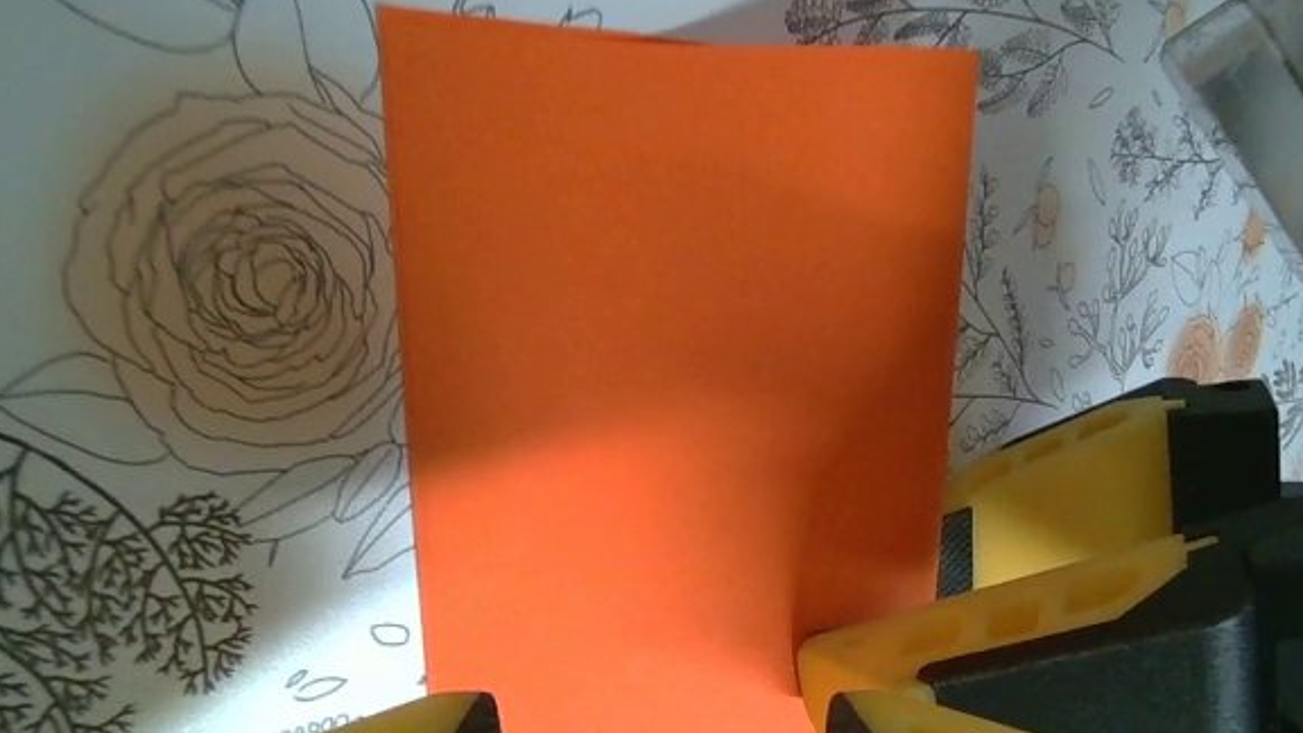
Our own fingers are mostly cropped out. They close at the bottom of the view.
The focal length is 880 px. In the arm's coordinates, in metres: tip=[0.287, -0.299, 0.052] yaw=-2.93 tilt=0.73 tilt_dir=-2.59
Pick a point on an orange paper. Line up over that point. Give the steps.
Orange paper: at (682, 254)
Going straight down, the gripper lands at: (494, 616)
Error right in the image ≈ 0.031 m
Error up in the image ≈ 0.048 m
Image right, in the arm's axes = (cos(yaw), sin(yaw)) = (cos(-2.93), sin(-2.93)) = (-0.978, -0.210)
Image up, in the arm's axes = (-sin(yaw), cos(yaw)) = (0.210, -0.978)
Move = error right × image right + error up × image up = 0.031 × (-0.978, -0.210) + 0.048 × (0.210, -0.978) = (-0.020, -0.053) m
Goal = tip + move = (0.287, -0.299) + (-0.020, -0.053) = (0.267, -0.352) m
Length of the move = √((-0.020)² + (-0.053)²) = 0.057 m
Lined up already (within 0.02 m)? 0.057 ≥ 0.02, so no
